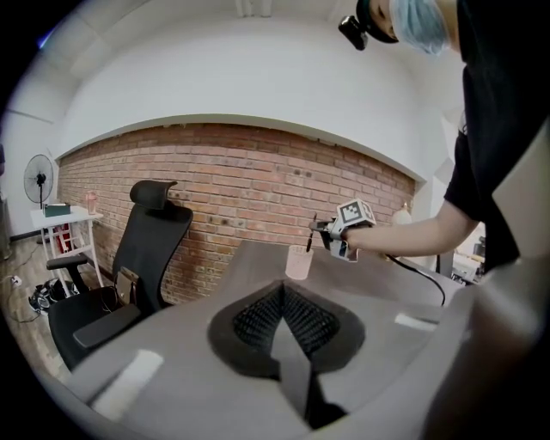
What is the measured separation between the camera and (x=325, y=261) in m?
0.605

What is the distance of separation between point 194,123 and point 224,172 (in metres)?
0.417

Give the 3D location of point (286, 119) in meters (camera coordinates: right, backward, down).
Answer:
(0.055, -0.570, -0.509)

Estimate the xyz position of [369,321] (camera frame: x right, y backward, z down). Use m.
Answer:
(0.242, -0.237, 0.266)

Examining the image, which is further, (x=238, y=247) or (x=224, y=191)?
(x=224, y=191)

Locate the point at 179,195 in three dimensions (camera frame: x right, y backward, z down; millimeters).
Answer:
(-607, -699, -148)

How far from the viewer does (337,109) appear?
577 millimetres

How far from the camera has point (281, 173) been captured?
0.737 m

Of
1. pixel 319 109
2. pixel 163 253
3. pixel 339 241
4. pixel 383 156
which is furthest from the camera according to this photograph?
pixel 383 156

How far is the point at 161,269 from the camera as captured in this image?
438 millimetres

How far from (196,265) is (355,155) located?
131.0 cm

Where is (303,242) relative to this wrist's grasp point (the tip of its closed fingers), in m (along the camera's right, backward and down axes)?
(0.168, -0.691, 0.097)

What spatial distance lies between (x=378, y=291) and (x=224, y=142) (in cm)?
104.7

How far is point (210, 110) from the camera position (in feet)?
1.733

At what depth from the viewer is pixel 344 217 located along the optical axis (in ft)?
1.029

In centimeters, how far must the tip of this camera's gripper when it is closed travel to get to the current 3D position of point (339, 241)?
27.3

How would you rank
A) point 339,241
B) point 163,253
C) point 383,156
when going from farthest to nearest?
point 383,156
point 163,253
point 339,241

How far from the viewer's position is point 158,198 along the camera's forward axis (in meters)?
0.484

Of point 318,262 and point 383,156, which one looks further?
point 383,156

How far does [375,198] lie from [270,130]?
857 mm

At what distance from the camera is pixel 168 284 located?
0.757 meters

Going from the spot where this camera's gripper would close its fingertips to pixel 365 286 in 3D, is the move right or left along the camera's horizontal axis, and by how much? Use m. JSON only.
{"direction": "right", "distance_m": 0.329}

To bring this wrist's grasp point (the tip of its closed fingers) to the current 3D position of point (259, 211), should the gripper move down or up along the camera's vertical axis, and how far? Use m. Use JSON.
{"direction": "up", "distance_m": 0.095}

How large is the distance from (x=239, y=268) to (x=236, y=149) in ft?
2.145

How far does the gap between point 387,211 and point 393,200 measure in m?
0.115

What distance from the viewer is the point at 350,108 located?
580 millimetres
